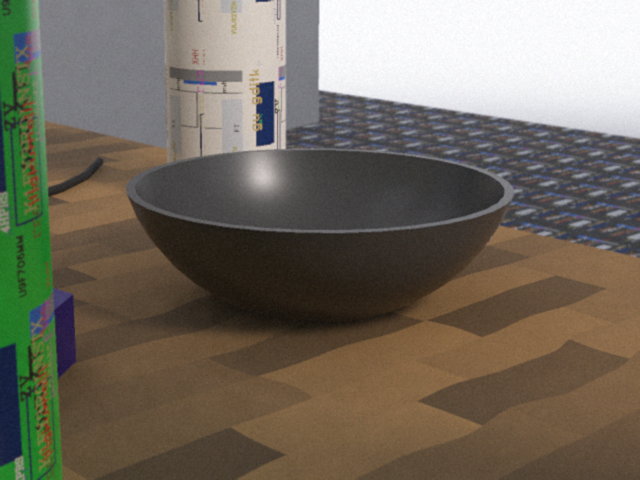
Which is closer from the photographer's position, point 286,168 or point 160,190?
point 160,190

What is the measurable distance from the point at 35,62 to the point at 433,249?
0.519ft

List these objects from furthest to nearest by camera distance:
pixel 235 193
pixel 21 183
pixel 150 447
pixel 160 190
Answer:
pixel 235 193
pixel 160 190
pixel 150 447
pixel 21 183

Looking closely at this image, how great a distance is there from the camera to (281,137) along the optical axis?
53.0cm

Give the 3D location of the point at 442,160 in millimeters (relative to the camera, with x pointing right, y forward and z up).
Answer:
(45, 435, 29)

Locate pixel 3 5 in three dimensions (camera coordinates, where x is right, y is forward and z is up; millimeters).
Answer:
(-55, 207, 41)

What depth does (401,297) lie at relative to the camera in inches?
14.32

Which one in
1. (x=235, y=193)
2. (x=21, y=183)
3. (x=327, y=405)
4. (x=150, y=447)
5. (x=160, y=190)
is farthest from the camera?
(x=235, y=193)

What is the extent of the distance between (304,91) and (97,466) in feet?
17.151

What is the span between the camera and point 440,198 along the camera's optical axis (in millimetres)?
431

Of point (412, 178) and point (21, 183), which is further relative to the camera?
point (412, 178)

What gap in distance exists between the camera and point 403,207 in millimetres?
439

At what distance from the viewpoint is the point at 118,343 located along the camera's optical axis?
1.171 ft

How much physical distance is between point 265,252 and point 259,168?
0.370 feet

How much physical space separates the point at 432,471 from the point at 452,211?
0.162 meters

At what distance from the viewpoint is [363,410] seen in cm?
31.0

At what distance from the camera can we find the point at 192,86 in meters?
0.509

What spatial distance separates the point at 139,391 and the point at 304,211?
14.3cm

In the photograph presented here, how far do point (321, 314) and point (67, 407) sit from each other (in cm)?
8.8

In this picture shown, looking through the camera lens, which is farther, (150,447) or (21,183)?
(150,447)

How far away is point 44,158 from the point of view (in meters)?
0.228

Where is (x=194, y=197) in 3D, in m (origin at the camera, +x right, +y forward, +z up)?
(-0.045, 0.429, 0.015)

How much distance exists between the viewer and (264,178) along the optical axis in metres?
0.448
